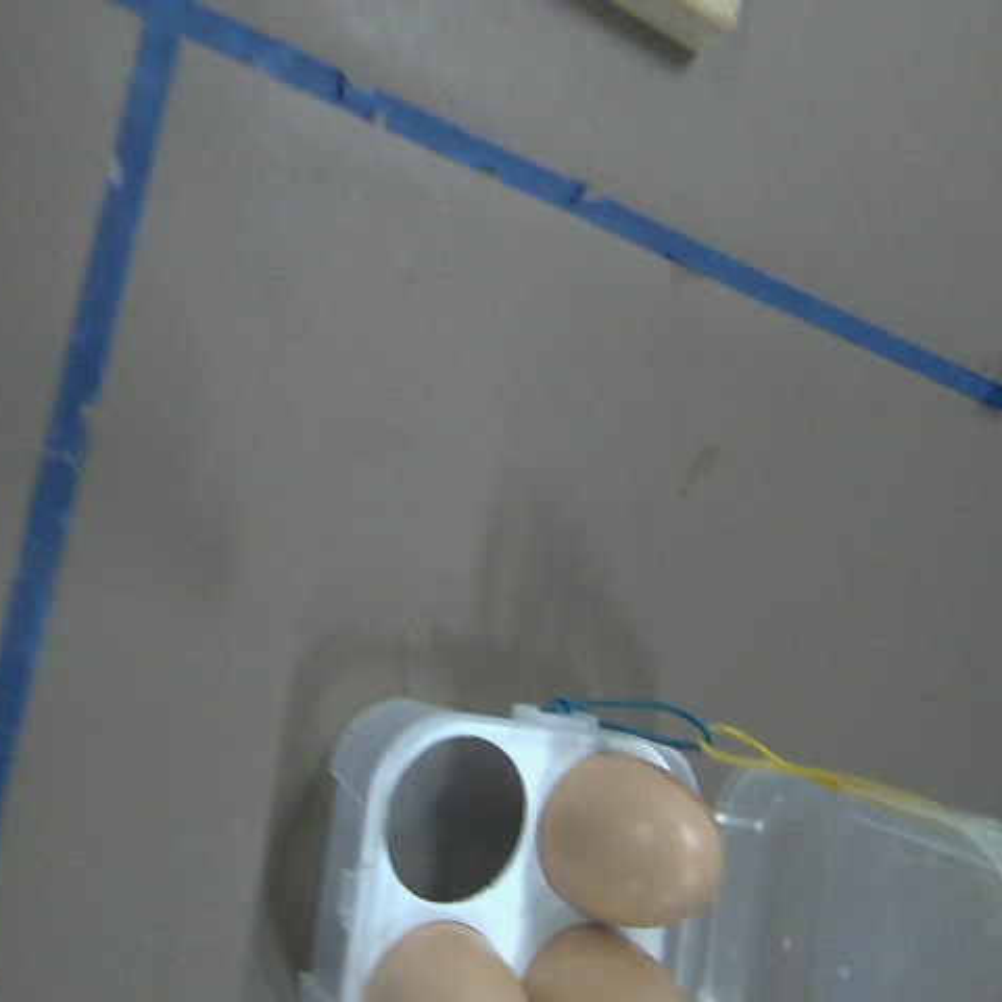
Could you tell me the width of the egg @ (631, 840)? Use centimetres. Approximately 4.7cm
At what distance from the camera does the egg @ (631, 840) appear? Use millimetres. Approximately 238mm
